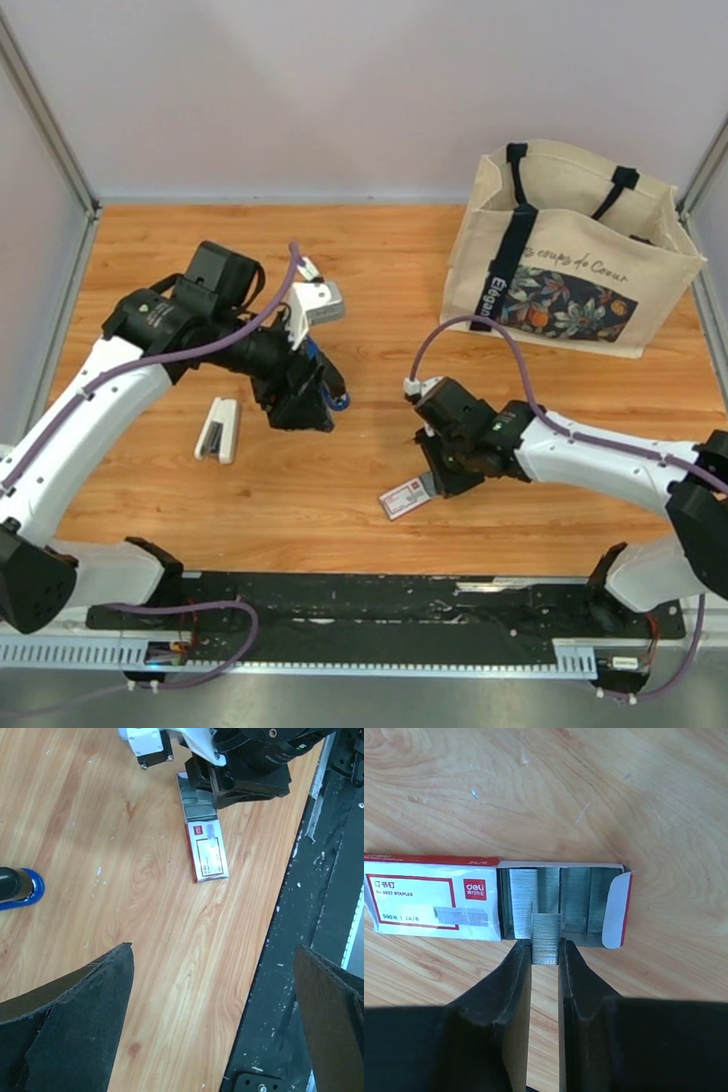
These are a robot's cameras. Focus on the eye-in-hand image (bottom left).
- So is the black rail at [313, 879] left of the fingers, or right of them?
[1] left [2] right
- 2
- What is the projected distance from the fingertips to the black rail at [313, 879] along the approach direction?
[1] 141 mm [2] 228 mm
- 2
